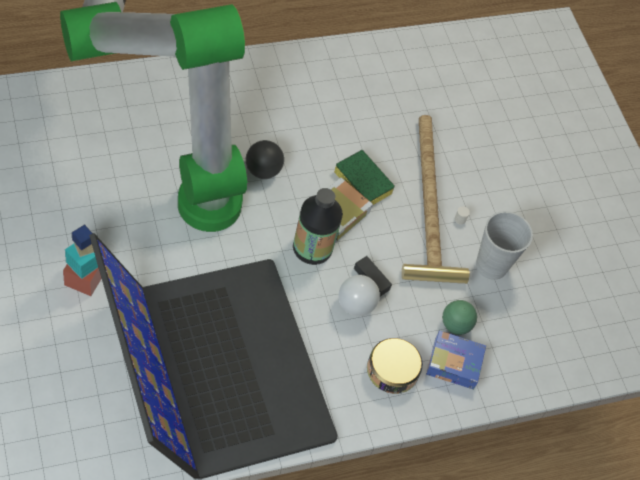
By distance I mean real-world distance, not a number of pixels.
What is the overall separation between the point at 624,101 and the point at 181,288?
1862 millimetres

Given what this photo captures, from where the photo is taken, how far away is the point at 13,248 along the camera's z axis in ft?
6.281

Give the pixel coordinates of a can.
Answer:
(394, 365)

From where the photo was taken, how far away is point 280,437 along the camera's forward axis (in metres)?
1.793

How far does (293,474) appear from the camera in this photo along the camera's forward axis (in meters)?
2.626

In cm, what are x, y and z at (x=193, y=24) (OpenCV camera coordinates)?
(-18.3, -31.1, 171.6)

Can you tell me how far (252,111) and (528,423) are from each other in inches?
43.42

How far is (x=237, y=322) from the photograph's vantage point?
1.886 meters

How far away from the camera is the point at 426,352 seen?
6.294 feet

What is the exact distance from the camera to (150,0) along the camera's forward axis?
330.3 centimetres

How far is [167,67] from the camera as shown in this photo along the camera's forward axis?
7.071 ft

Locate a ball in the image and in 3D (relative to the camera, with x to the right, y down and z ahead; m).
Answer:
(459, 317), at (0.223, 0.124, 1.900)

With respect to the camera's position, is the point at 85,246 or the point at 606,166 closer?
the point at 85,246

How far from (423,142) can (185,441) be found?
0.710 meters

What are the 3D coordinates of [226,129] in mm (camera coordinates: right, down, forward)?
(-145, -172, 1849)

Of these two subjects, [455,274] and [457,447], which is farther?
[457,447]

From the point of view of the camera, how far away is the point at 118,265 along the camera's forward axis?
1.785 meters

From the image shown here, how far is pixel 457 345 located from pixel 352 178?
353mm

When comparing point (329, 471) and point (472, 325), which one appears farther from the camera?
point (329, 471)
